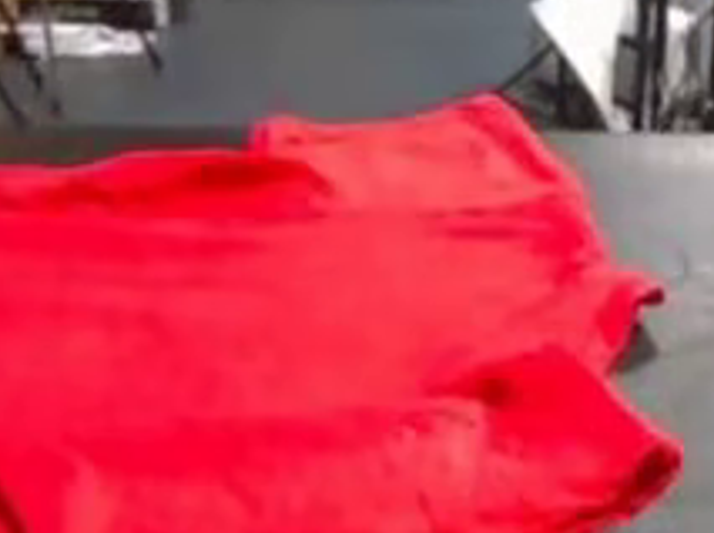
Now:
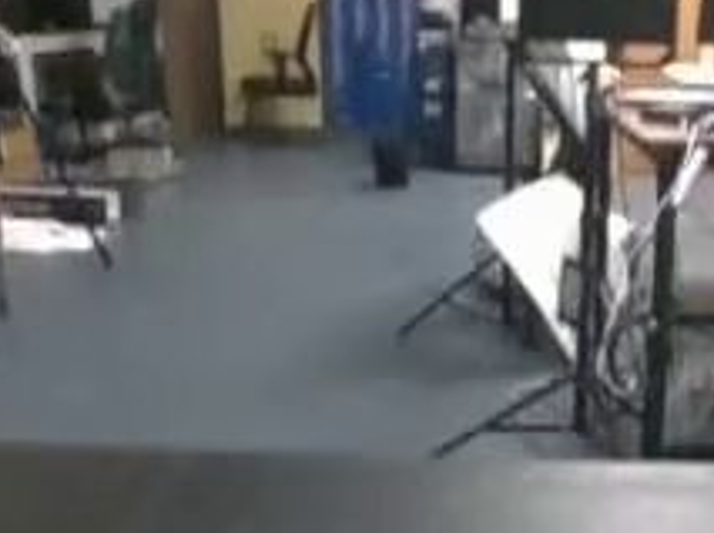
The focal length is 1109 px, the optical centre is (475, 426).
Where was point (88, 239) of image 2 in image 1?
[138, 43]
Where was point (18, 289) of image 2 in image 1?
[70, 92]
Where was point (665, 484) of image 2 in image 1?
[695, 146]
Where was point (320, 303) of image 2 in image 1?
[372, 103]
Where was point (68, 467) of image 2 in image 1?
[128, 139]
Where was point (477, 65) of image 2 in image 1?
out of view
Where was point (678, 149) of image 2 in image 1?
out of view
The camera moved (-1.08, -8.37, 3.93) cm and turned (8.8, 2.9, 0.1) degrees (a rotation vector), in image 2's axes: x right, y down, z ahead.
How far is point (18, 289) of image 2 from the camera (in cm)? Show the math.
Match in image 1: (70, 92)
Lens distortion: small
Corrected for the turn = (70, 92) rotated by (-8.8, -2.9, -0.1) degrees = (20, 267)
Parallax in y = 267 - 289 = -22 px
Pixels from centre = 267 - 426 = -159 px
Depth = (focal length * move down - pixels from centre * move ahead) / parallax = (1109 * (-8.37) - (-159) * 3.93) / (-22) = (-9282.33 - (-624.87)) / (-22) = -8657.46 / (-22) = 393.5 cm
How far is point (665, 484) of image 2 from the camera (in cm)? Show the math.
Match in image 1: (695, 146)
Lens distortion: small
Corrected for the turn = (695, 146) rotated by (-8.8, -2.9, -0.1) degrees = (632, 323)
Parallax in y = 323 - 484 = -161 px
Pixels from centre = 323 - 426 = -103 px
Depth = (focal length * move down - pixels from centre * move ahead) / parallax = (1109 * (-8.37) - (-103) * 3.93) / (-161) = (-9282.33 - (-404.79)) / (-161) = -8877.54 / (-161) = 55.1 cm
